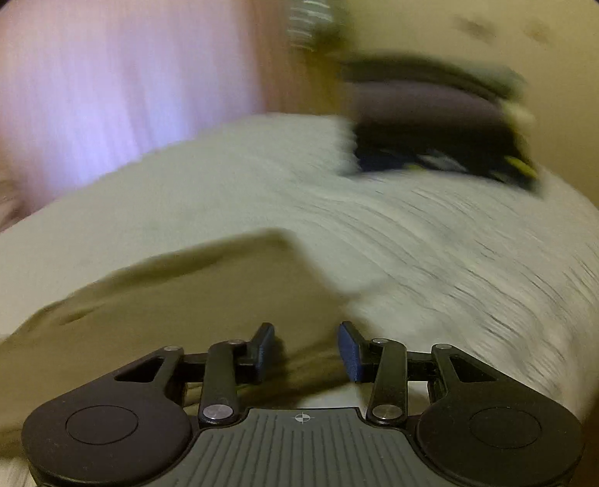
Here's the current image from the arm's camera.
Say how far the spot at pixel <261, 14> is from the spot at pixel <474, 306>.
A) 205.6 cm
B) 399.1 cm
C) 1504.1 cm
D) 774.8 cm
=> A)
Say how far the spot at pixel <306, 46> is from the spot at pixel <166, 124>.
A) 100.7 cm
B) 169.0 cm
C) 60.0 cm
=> A)
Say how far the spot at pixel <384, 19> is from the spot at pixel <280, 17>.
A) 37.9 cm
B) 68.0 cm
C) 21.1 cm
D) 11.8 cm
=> B)
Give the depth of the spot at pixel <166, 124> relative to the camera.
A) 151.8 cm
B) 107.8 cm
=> A)
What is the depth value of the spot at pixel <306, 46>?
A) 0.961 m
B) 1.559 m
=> B)
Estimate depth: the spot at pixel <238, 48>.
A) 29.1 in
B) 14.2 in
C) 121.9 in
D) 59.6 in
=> D)
